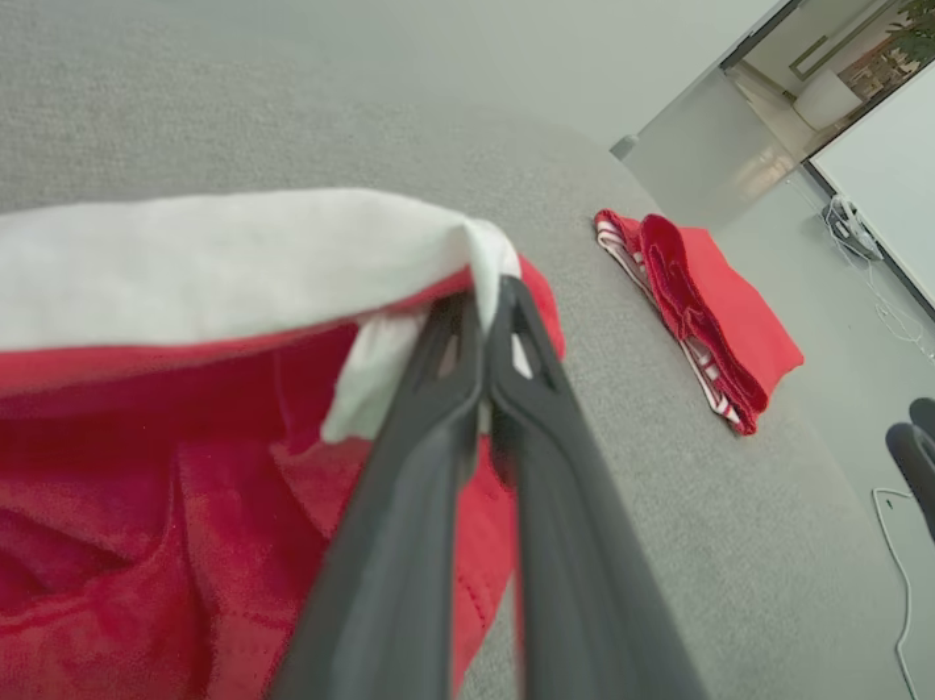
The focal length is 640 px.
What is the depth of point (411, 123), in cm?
39.6
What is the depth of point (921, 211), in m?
3.285
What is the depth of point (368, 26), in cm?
73.4
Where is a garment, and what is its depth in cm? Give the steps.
Location: (723, 325)
Edge pixels: (645, 218), (769, 399)
Apparent size = sqrt((769 - 645)**2 + (399 - 218)**2) = 219 px
Real size ~ 14.1 cm
Depth = focal length * real size / apparent size = 640 * 14.1 / 219 = 41.2 cm
